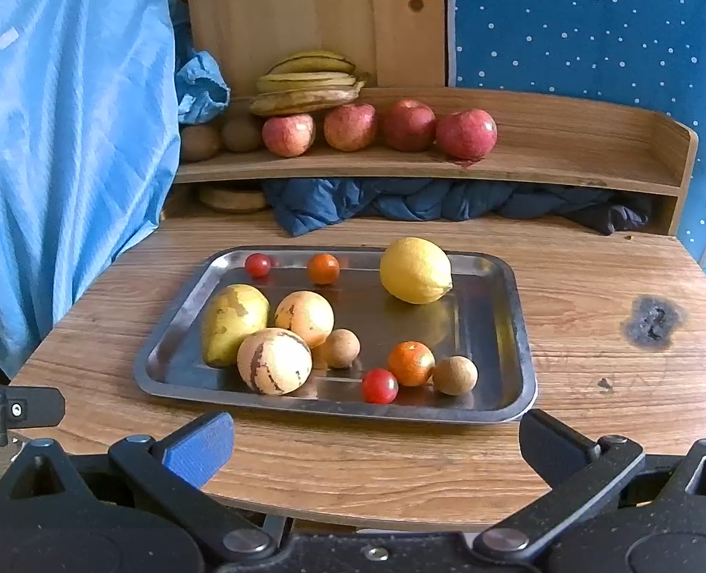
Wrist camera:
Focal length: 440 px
The distance from the camera to the tray at pixel (496, 403) is 28.1 centimetres.
The distance between the lens and pixel (417, 321) is 36.2 centimetres.
The blue sheet at pixel (35, 134) and the shelf at pixel (579, 134) differ in depth, and the closer of them is the blue sheet.
When the desk at pixel (579, 312) and pixel (233, 465) are compared by distance to the camera, the closer is pixel (233, 465).
A straight line from the tray at pixel (496, 403) to the shelf at pixel (579, 134) would be 41.0 centimetres long.
Between pixel (185, 533) and pixel (255, 263), the one more in the foreground is pixel (185, 533).
